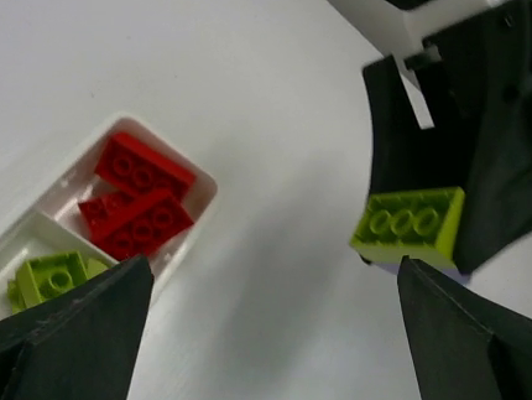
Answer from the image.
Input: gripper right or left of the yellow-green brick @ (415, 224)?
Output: left
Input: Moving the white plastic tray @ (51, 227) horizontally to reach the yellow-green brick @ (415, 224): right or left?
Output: right
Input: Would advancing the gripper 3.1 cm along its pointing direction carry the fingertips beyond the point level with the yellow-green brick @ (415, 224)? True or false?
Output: False
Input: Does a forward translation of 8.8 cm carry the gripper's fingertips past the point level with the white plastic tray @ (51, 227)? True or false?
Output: False
